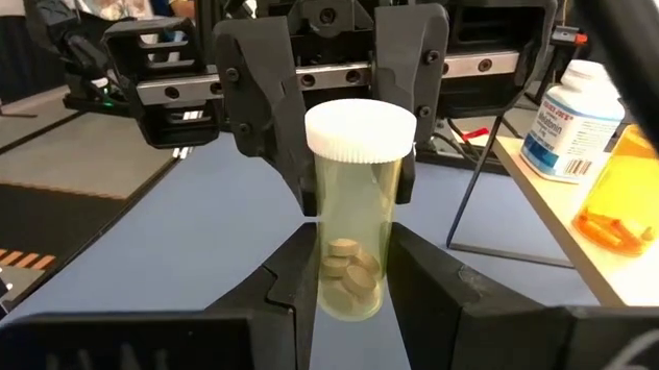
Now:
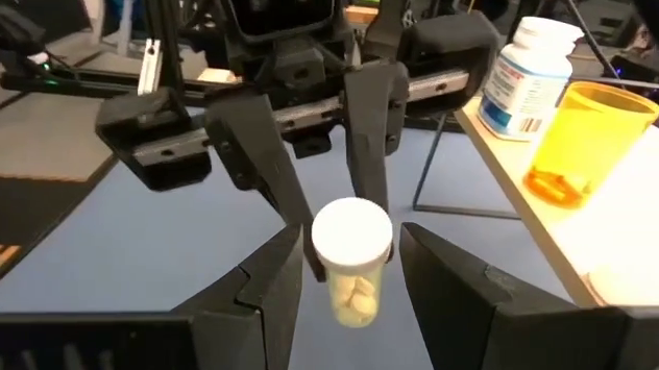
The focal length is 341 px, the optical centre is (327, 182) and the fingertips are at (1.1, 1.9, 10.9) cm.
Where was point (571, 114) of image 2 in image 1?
[627, 154]
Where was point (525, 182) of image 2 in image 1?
[575, 224]
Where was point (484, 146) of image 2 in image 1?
[527, 184]
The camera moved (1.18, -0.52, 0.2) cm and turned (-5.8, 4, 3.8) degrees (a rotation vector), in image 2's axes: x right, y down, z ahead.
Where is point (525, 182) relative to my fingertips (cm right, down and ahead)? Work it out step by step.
Match in image 1: (575, 224)
Lens distortion: small, but the shift is too small to rely on once the turn is undone
Depth ≈ 21.9 cm
Right of the camera = (x - centre x) · depth / focal length = (525 - 327) · 21.9 / 341 = 12.7 cm
Down from the camera = (y - centre y) · depth / focal length = (182 - 182) · 21.9 / 341 = 0.0 cm
From the fingertips = (right, down, depth) - fingertips = (12.7, 0.0, 21.9) - (1.1, 1.9, 10.9) = (11.6, -1.9, 11.0) cm
If I closed now, would that point be between the fingertips? no
